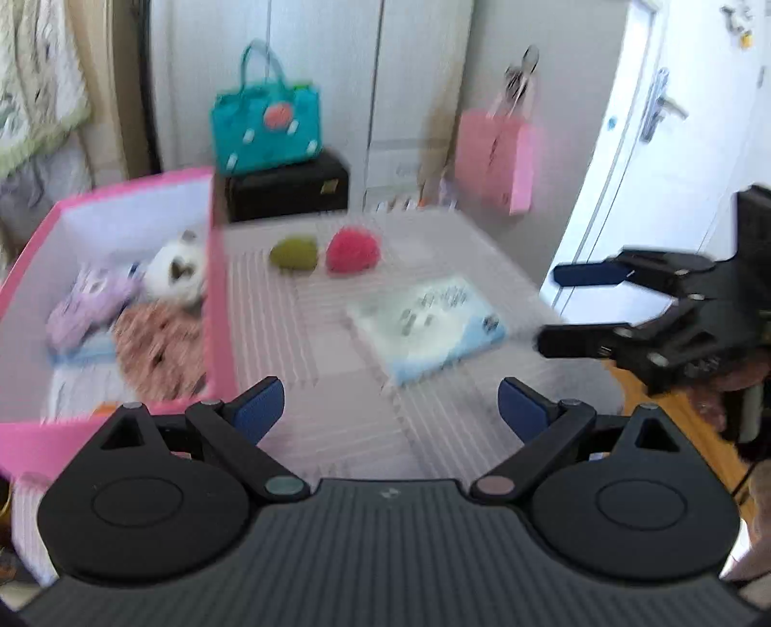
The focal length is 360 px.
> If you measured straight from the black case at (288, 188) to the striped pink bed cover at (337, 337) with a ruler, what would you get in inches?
28.3
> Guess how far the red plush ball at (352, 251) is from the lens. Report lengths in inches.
15.2
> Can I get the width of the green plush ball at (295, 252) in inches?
2.1
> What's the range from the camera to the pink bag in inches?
38.1
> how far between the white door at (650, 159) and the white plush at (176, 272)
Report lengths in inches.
43.3
